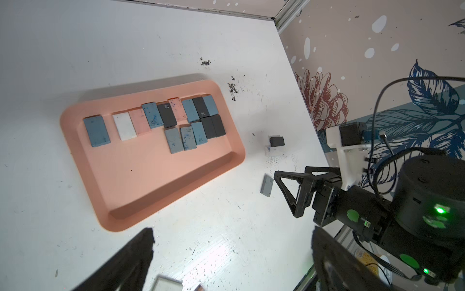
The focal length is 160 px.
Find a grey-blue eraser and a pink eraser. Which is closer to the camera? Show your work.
Grey-blue eraser: pixel (94, 123), depth ≈ 26.6 cm
Pink eraser: pixel (138, 115), depth ≈ 30.0 cm
Comparison: 26.6 < 30.0
Closer: grey-blue eraser
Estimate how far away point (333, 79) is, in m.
0.541
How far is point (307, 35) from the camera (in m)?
0.578
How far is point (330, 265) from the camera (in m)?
0.078
